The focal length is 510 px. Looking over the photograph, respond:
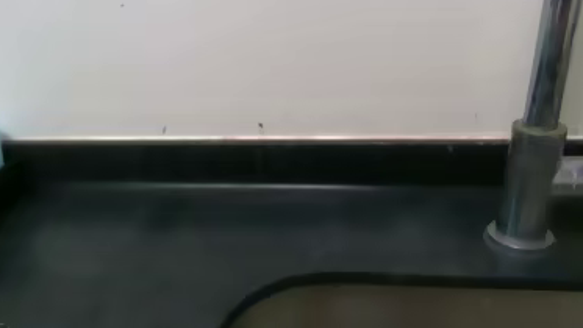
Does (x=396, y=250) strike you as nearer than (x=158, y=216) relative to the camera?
Yes

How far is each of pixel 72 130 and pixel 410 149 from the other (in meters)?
0.340

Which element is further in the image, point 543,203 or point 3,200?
point 3,200

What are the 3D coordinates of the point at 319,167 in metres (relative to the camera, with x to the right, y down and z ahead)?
(0.026, 0.004, 0.495)

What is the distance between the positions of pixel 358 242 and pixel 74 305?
0.219 m

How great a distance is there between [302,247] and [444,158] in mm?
164

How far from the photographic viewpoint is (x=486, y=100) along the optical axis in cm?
46.2

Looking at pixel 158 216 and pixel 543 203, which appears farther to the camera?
pixel 158 216

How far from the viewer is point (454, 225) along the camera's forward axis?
0.425 m

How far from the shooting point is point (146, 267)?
39.3cm

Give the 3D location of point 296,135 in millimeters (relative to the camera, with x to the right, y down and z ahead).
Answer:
(4, -27, 497)

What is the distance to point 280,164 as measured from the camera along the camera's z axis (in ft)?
1.634

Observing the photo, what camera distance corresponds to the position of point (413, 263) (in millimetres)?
382

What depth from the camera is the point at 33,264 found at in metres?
0.405

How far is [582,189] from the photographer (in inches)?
14.98

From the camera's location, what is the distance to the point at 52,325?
0.340 m

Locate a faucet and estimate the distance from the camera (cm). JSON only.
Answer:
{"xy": [544, 86], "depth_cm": 35.7}
